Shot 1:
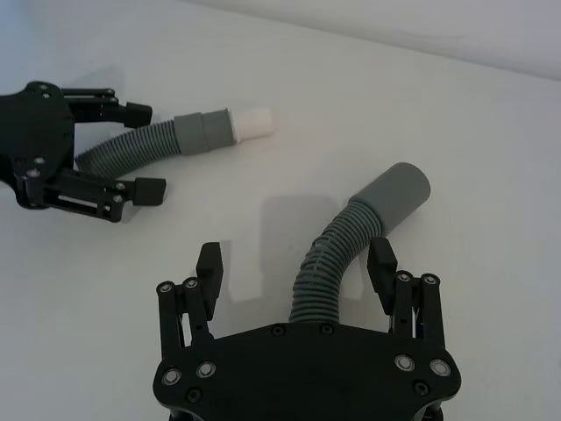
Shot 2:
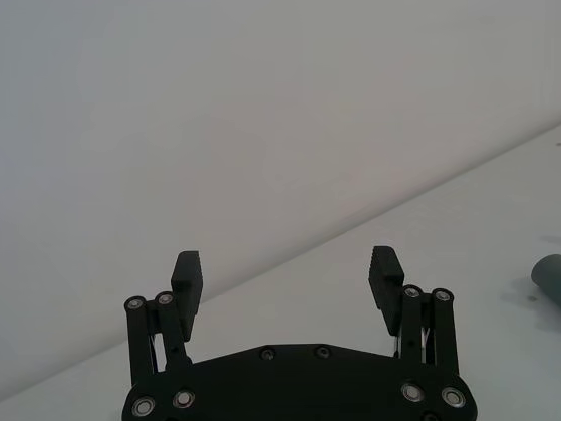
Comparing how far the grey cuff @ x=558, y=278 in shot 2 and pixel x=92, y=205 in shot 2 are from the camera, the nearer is the grey cuff @ x=558, y=278 in shot 2.
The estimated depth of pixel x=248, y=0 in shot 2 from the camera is 318 millimeters.
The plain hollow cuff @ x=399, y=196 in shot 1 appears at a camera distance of 168 millimeters.
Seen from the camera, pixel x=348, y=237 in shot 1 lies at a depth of 161 millimeters.
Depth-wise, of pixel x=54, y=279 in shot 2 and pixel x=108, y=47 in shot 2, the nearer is pixel x=108, y=47 in shot 2.
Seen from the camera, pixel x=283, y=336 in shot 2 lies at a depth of 299 millimeters.
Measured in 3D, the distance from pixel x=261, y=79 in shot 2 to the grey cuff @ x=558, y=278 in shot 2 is 274 millimeters.
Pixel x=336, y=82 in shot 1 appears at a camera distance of 244 millimeters.
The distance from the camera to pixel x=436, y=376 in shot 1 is 97 millimeters.
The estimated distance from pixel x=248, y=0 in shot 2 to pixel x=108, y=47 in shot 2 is 117 millimeters.
